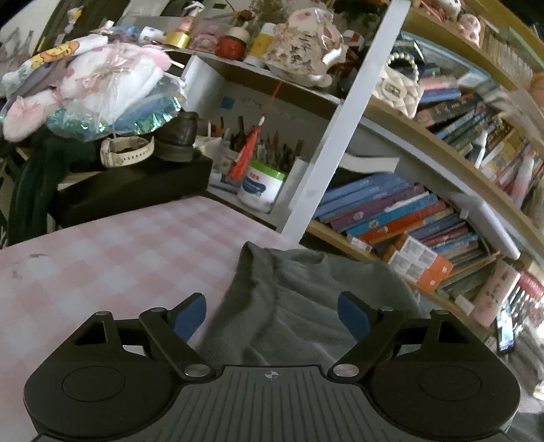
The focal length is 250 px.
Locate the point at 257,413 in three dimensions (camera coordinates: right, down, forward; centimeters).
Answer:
(-0.3, 3.9, 4.5)

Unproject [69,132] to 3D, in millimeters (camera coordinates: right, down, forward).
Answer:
(-261, -131, 227)

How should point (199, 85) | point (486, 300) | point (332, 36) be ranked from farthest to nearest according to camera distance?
point (199, 85) > point (486, 300) > point (332, 36)

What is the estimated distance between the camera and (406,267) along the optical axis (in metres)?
0.484

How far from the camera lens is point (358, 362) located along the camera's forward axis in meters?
0.062

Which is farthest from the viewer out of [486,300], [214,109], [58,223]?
[214,109]

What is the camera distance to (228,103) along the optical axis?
29.39 inches

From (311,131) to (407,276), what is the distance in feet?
1.618

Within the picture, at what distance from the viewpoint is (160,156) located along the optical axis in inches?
15.33

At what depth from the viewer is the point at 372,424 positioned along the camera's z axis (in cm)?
3.9

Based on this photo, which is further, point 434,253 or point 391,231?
point 391,231

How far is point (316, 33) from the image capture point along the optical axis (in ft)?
1.237

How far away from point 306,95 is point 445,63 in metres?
0.351

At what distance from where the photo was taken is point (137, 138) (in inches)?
14.08

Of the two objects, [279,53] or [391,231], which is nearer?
[279,53]

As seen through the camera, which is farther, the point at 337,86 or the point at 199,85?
the point at 199,85

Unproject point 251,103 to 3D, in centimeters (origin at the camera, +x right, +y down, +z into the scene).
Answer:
(-6.7, -41.8, 73.4)

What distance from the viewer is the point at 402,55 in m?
0.385

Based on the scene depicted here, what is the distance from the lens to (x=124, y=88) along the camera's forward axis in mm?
274

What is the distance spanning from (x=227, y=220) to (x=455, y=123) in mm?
563

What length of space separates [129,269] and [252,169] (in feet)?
1.293

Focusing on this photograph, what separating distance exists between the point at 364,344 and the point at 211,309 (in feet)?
0.555

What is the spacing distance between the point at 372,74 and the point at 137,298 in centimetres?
50.5
